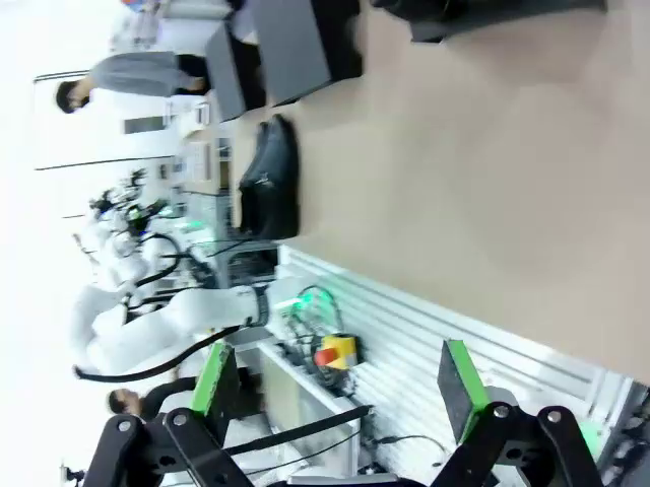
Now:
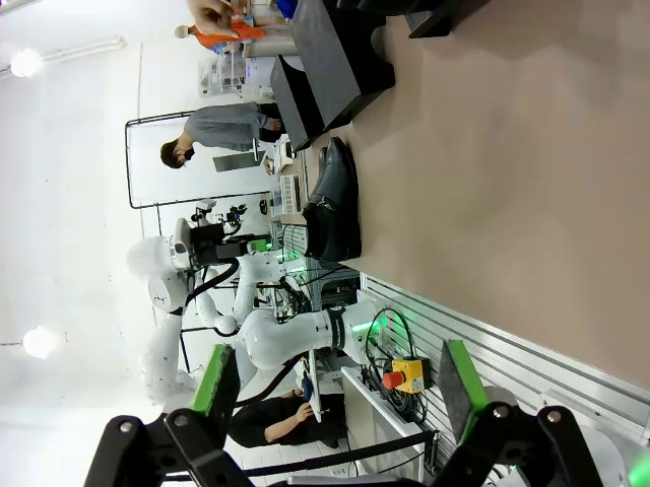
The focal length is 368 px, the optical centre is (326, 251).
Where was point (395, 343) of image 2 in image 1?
[322, 320]
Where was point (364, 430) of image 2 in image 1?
[285, 406]
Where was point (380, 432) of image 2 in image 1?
[307, 409]
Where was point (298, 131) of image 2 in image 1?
[232, 102]
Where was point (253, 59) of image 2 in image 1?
[167, 19]
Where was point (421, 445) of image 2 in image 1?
[357, 421]
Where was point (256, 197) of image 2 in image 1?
[157, 161]
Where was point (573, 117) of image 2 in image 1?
[558, 148]
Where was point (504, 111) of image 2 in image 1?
[488, 126]
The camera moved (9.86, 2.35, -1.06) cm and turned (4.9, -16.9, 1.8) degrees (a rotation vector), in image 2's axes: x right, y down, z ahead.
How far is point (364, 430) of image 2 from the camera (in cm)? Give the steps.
Same point in image 1: (285, 406)
Lens distortion: too large to triangulate
Depth ≈ 113.1 cm
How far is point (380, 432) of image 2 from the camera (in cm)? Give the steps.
Same point in image 1: (307, 409)
Lens distortion: too large to triangulate
Depth ≈ 97.4 cm
